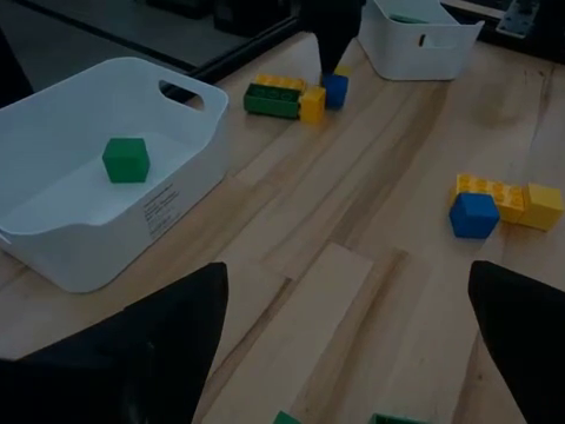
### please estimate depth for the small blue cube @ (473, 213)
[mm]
Its depth is about 328 mm.

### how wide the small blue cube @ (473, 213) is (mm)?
Best guess: 41 mm.

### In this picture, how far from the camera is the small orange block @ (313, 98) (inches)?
About 17.0 in.

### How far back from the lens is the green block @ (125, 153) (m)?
The depth is 0.337 m.

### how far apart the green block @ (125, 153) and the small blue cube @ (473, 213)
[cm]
Looks like 31.0 cm.

